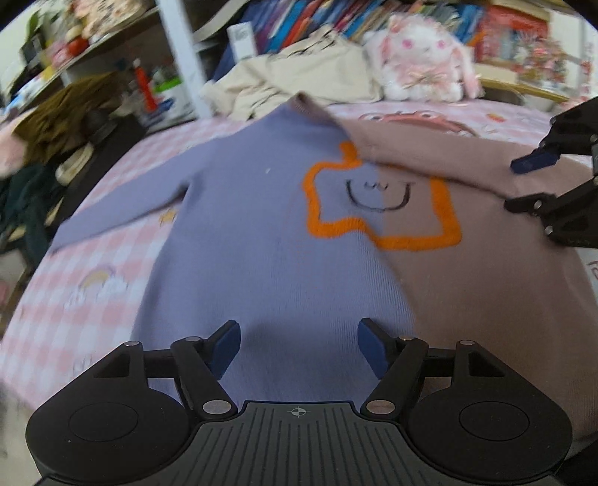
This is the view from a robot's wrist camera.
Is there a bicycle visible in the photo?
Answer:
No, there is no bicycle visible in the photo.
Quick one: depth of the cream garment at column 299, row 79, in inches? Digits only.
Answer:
17.0
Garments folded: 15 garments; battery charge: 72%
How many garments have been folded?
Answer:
15 garments
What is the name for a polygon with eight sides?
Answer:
An octagon
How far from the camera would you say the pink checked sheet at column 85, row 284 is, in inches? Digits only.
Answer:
9.5
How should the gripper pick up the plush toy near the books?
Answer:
It should grasp the soft body gently and avoid pulling on the ears.
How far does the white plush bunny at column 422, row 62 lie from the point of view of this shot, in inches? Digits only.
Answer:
13.9
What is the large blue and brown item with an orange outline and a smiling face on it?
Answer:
A long-sleeved top
